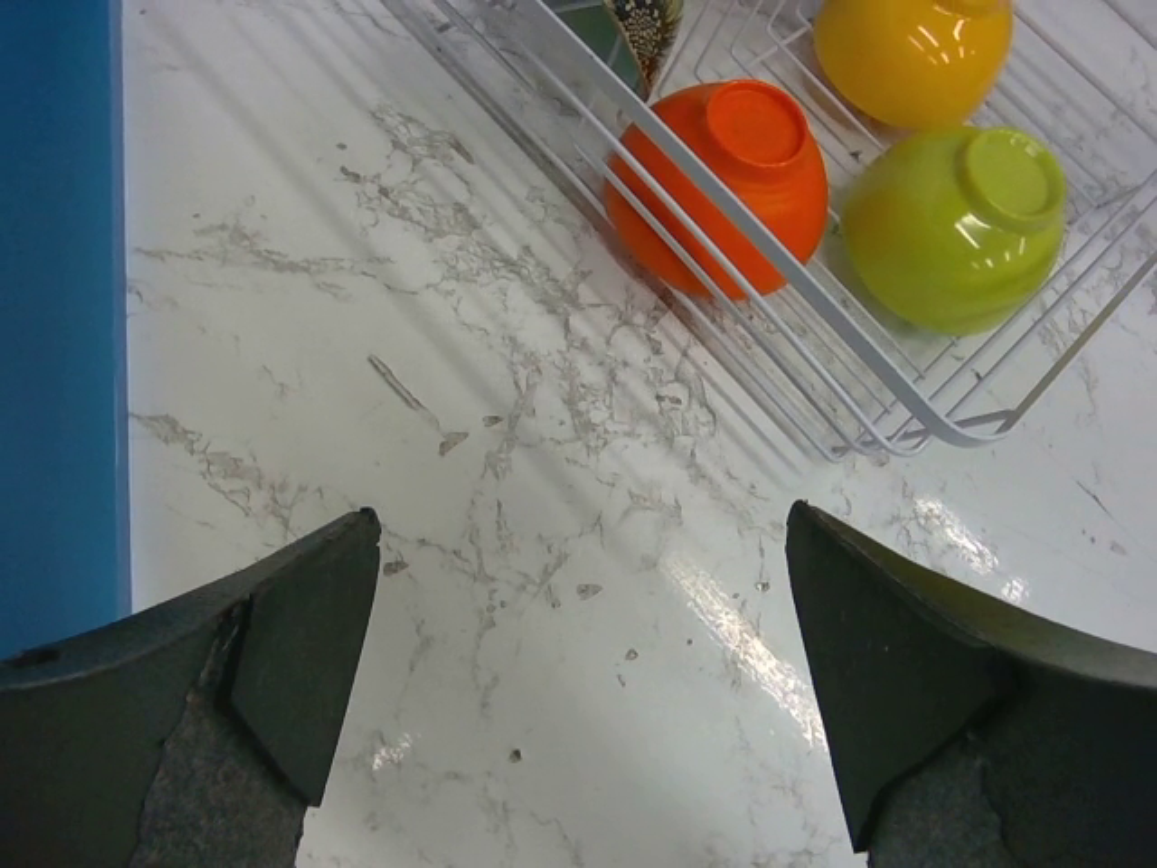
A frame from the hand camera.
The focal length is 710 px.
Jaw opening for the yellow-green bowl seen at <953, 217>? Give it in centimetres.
10.0cm
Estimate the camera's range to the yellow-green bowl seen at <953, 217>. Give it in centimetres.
31.8cm
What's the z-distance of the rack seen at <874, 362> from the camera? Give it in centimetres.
33.8cm
